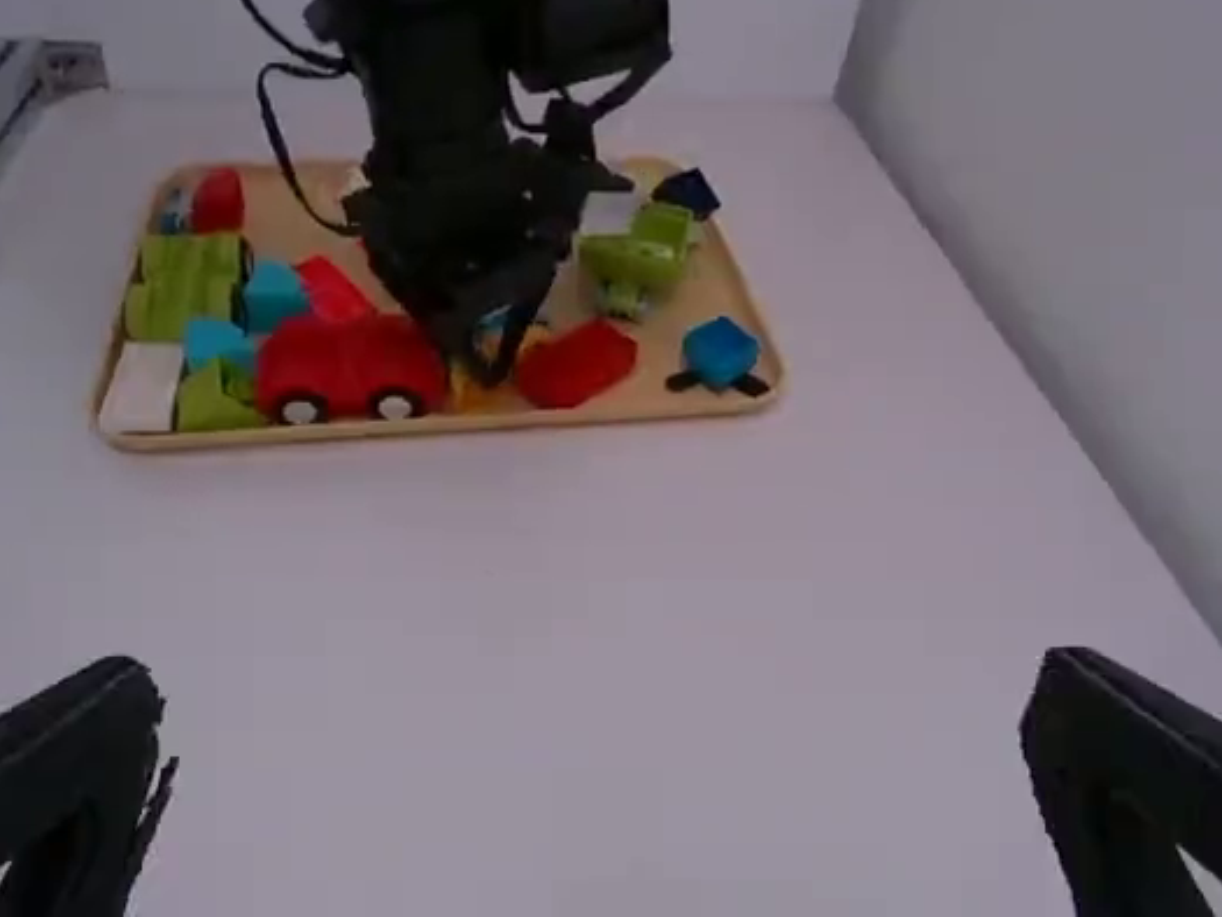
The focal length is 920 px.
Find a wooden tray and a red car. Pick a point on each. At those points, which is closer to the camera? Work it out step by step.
Wooden tray: pixel (280, 231), depth ~ 60.3 cm
Red car: pixel (364, 368), depth ~ 47.3 cm
Compare the depths: 47.3 < 60.3
Closer: red car
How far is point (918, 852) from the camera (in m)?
0.35
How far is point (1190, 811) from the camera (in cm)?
6.9
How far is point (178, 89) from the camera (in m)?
0.74
